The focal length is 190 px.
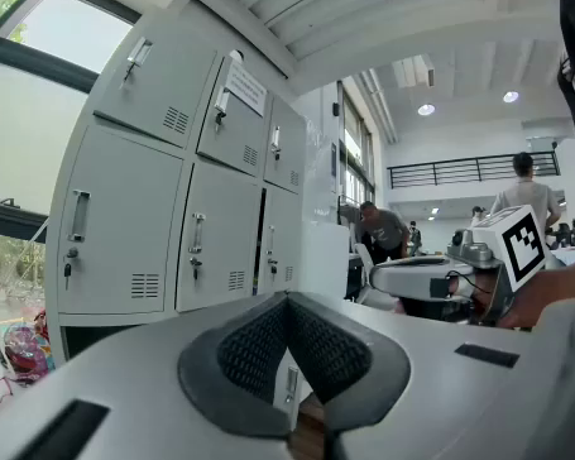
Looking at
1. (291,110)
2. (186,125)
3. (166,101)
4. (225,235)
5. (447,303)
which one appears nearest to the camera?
(447,303)

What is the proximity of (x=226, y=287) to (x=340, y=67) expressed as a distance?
6.464ft

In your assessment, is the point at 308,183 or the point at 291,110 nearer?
the point at 291,110

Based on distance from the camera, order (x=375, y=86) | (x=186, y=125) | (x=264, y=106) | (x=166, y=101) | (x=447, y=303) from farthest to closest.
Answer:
1. (x=375, y=86)
2. (x=264, y=106)
3. (x=186, y=125)
4. (x=166, y=101)
5. (x=447, y=303)

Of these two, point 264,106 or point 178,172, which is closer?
point 178,172

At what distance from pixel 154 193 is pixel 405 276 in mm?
534

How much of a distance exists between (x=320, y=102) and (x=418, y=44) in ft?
4.897

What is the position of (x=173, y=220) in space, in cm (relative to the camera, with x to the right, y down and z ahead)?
(-30.5, -1.9, 46.7)

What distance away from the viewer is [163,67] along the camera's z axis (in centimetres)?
36.2

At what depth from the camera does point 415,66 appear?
3.277m

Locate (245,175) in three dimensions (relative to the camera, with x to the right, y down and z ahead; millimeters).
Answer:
(-151, -197, 656)

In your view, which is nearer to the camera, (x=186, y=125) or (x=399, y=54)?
(x=186, y=125)

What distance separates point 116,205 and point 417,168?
704.9 centimetres

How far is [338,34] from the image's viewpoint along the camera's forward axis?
117.6 centimetres

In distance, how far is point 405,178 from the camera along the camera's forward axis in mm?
5625

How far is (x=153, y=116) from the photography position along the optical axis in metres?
0.379

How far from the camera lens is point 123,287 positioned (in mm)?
368

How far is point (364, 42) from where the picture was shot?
1.084m

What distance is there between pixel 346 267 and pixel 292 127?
38.39 inches

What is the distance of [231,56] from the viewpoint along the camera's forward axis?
577 millimetres

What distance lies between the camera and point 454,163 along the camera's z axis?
177.16 inches

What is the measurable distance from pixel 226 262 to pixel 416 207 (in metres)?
6.483

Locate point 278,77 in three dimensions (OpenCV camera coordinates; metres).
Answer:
(-0.082, -1.486, 1.512)
